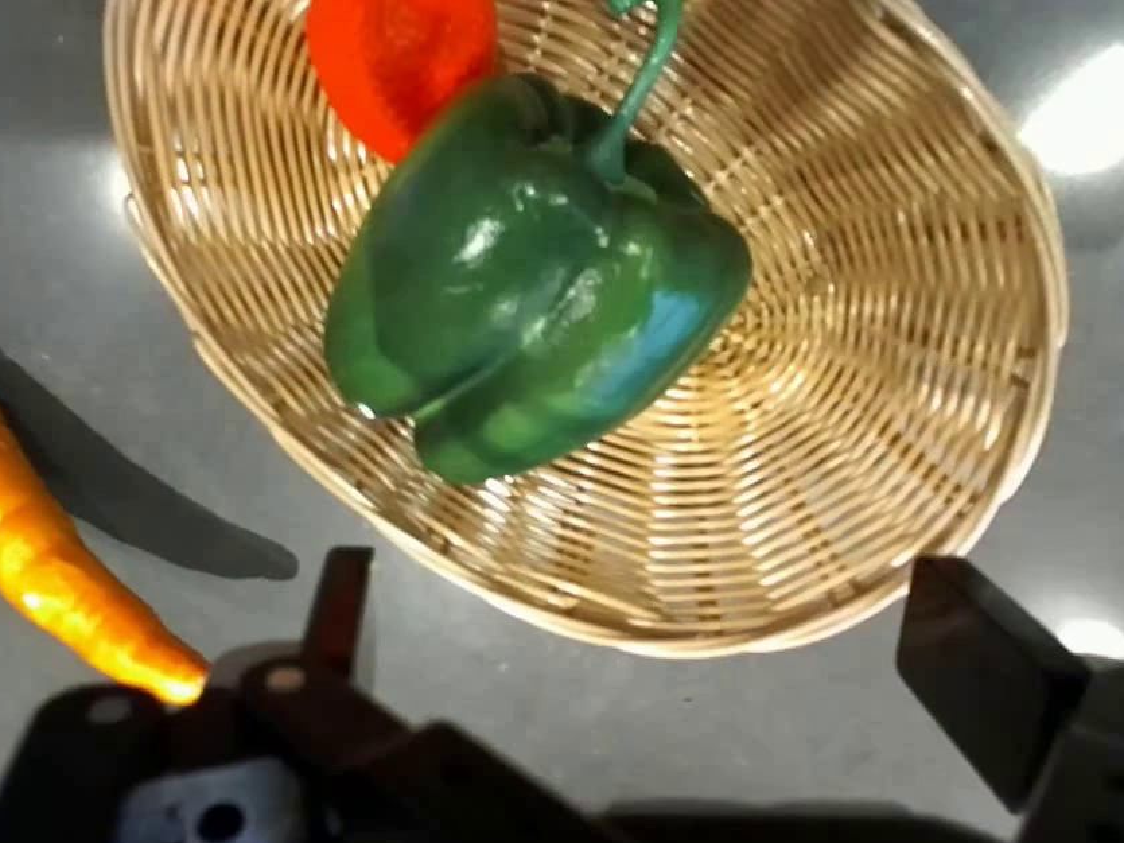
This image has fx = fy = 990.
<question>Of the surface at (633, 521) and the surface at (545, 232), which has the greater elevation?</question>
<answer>surface at (545, 232)</answer>
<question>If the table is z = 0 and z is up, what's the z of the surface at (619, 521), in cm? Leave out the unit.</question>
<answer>3.2</answer>
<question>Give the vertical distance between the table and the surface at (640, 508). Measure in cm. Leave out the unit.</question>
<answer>2.7</answer>
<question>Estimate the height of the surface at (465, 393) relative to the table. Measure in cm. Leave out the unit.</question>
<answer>8.4</answer>
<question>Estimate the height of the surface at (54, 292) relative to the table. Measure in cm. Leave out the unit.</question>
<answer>0.0</answer>
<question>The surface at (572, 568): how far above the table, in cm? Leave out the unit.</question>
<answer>4.7</answer>
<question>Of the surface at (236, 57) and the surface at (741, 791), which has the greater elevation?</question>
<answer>surface at (236, 57)</answer>
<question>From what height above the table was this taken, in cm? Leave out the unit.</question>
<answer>28.4</answer>
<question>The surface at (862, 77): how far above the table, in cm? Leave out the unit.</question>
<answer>5.1</answer>
